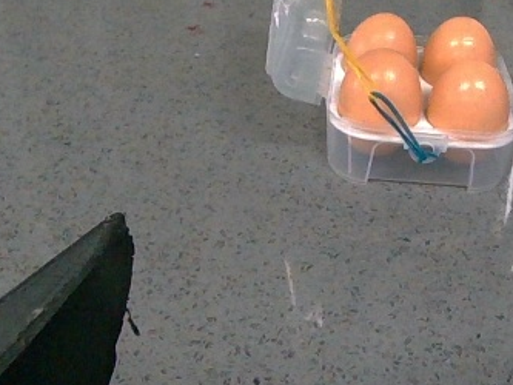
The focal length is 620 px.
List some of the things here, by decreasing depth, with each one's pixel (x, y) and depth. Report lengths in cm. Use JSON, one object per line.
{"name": "brown egg", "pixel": [381, 30], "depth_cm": 33.4}
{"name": "brown egg", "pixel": [458, 39], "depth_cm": 33.1}
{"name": "brown egg", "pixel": [392, 74], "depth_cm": 29.7}
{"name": "brown egg", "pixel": [470, 96], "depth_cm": 29.4}

